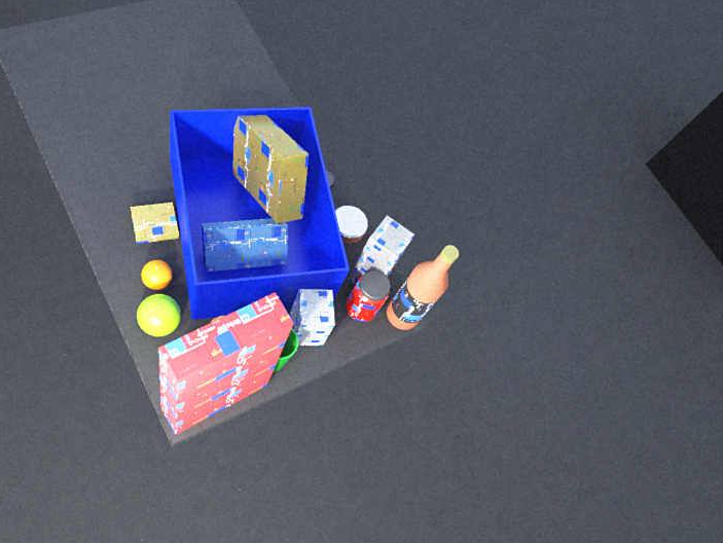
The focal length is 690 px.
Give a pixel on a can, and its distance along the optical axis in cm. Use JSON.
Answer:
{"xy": [351, 223], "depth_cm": 156.4}

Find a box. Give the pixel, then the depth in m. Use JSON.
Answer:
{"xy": [313, 316], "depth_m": 1.342}

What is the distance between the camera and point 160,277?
1.378 m

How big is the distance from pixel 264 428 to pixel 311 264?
897 mm

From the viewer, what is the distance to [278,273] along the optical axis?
1500 mm

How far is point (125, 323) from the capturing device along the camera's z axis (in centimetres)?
137.2

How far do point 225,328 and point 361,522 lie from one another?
134.2 cm

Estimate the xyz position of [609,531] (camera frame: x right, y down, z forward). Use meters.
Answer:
(0.852, 0.894, 2.365)

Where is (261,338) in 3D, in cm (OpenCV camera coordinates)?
(-15.5, 10.4, 106.1)

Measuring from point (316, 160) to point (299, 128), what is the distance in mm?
120

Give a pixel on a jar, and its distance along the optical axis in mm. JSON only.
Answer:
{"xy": [368, 295], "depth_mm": 1394}

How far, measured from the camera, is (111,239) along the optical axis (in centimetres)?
144.3

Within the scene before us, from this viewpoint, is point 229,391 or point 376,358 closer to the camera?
point 229,391

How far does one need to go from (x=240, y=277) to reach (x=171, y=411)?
0.363 metres

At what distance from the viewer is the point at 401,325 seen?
1.500 m

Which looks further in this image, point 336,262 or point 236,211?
point 236,211

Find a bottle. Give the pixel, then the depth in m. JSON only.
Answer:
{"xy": [421, 290], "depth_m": 1.354}

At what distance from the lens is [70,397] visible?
83.50 inches

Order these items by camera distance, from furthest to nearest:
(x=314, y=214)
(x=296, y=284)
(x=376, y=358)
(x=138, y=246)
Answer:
(x=376, y=358)
(x=314, y=214)
(x=138, y=246)
(x=296, y=284)

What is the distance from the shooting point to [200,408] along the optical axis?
123.1 cm

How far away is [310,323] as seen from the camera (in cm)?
133.4
